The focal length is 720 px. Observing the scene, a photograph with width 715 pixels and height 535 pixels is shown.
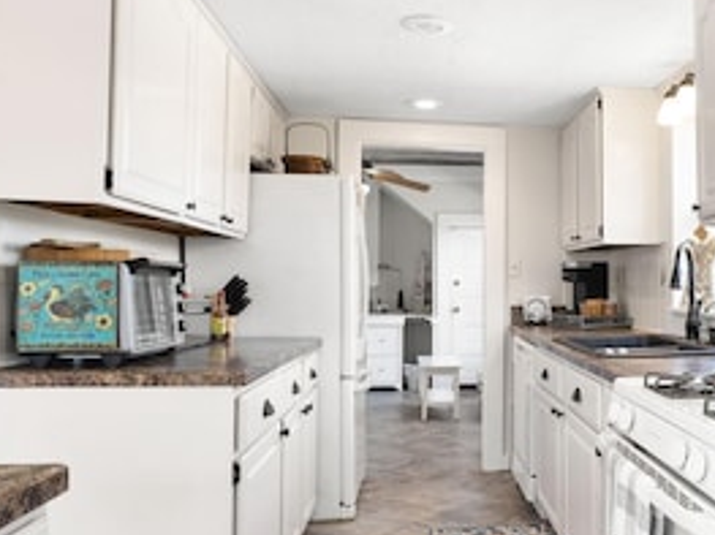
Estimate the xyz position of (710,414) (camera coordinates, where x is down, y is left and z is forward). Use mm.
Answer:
(283, -674, 1251)

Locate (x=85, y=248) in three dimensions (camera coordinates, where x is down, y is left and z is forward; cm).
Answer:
(-5, 72, 226)

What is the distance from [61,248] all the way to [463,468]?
116 inches

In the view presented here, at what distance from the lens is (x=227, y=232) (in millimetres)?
3242

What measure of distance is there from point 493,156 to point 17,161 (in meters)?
2.92

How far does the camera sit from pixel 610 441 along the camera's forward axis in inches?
69.2

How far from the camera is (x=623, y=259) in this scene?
13.2 feet

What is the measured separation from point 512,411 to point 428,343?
3.86 metres

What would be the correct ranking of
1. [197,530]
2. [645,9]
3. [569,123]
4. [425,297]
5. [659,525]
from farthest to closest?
1. [425,297]
2. [569,123]
3. [645,9]
4. [197,530]
5. [659,525]

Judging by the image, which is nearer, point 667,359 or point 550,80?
point 667,359

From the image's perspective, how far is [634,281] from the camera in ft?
12.6

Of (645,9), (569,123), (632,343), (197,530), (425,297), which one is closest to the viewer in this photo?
(197,530)

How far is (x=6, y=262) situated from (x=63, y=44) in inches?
24.5

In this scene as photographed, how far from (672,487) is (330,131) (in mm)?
3509

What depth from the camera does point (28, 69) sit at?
2.11 metres

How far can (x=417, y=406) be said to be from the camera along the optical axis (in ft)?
22.0

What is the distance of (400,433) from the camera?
555 cm

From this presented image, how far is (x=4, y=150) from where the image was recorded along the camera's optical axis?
6.91 feet

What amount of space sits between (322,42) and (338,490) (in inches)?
81.3

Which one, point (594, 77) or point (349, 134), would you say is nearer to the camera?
point (594, 77)

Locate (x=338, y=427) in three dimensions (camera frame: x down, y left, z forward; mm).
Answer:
(782, 52, 3597)

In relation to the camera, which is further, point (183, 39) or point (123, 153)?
point (183, 39)

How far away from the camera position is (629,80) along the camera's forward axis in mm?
3344
